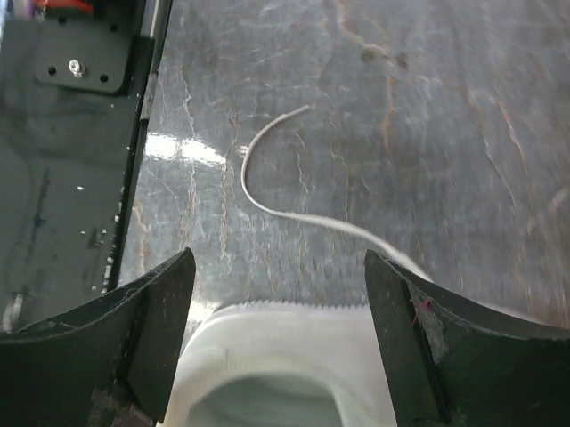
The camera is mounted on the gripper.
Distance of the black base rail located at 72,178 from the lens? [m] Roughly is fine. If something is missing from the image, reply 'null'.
0.26
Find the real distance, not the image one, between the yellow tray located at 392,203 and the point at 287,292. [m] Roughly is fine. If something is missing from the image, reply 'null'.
null
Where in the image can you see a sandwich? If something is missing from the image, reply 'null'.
null
